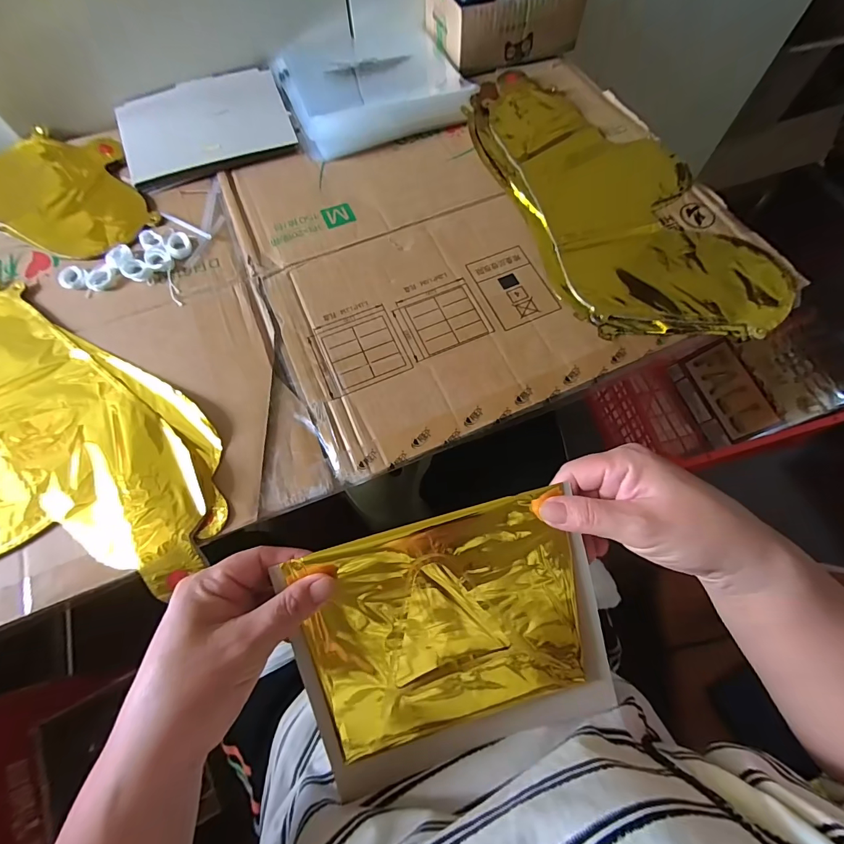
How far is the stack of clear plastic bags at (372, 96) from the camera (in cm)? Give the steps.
Opposite edges: (298, 137), (475, 85)
Actual size ≈ 24.1 cm
Size in the image = √((475 − 298)² + (137 − 85)²) = 184 px
Focal length ≈ 400 px
Distance from the camera = focal length × actual size ÷ size in the image = 400 × 24.1 ÷ 184 = 52.4 cm
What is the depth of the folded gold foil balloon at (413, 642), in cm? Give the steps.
Opposite edges: (311, 663), (573, 571)
Actual size ≈ 17.5 cm
Size in the image = √((573 − 311)² + (663 − 571)²) = 278 px
Distance from the camera = focal length × actual size ÷ size in the image = 400 × 17.5 ÷ 278 = 25.2 cm
